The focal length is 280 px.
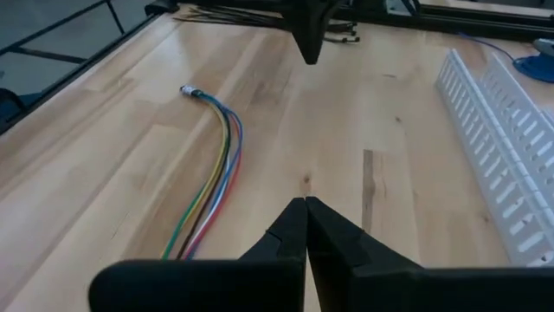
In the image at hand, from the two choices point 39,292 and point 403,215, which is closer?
point 39,292

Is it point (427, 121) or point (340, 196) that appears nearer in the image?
point (340, 196)

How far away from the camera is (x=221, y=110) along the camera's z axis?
0.321 m

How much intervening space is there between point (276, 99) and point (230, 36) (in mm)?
181

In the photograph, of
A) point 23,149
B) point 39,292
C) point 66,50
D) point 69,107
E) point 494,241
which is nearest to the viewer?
point 39,292

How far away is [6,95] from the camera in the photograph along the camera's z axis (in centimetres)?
29.9

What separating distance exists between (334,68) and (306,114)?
11.2 centimetres

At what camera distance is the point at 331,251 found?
0.234 feet

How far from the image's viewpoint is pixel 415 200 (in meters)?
0.246

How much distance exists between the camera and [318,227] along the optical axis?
83 millimetres

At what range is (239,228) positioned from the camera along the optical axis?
22.2cm

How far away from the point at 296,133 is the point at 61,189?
22.2cm

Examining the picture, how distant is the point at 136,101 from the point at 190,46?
146 millimetres

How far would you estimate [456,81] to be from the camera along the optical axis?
1.060 ft

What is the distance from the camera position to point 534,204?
0.195 meters

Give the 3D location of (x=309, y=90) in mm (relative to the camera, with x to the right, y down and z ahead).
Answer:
(39, -85, 354)

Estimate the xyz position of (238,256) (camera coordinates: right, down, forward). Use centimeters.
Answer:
(-3.0, 7.3, 20.8)
